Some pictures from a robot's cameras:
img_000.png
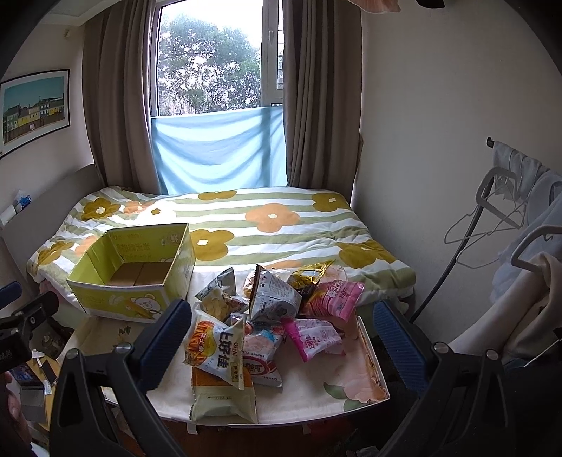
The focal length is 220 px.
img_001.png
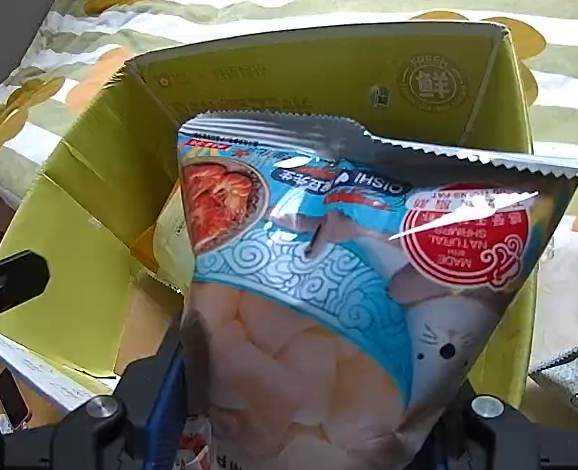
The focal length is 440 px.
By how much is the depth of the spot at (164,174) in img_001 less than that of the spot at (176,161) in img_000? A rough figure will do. 110cm.
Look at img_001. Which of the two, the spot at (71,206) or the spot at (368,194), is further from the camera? The spot at (71,206).
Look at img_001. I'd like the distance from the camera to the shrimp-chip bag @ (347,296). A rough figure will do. Approximately 9cm.
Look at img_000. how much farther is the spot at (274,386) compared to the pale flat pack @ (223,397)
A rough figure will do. Approximately 6cm.
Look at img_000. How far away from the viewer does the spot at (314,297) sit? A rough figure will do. Approximately 42cm.
